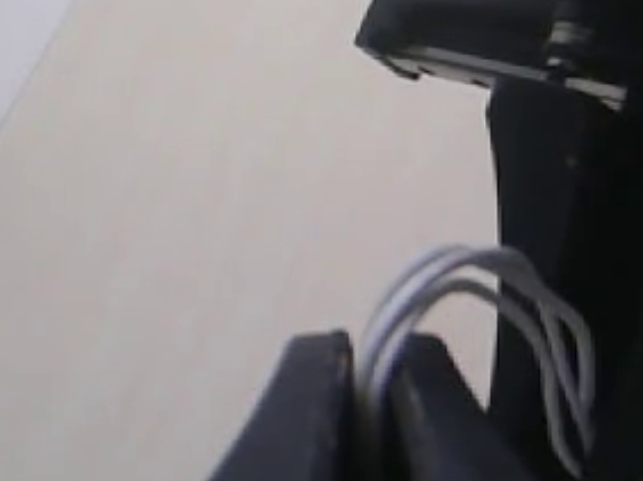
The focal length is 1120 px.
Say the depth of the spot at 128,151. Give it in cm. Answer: 74.9 centimetres.
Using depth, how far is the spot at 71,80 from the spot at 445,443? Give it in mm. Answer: 753 millimetres.
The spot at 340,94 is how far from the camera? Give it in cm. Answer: 70.9 centimetres.
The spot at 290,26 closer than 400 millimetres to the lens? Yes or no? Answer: No.
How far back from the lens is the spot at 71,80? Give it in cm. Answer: 80.9 centimetres.
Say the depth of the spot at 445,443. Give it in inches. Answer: 3.7 inches.
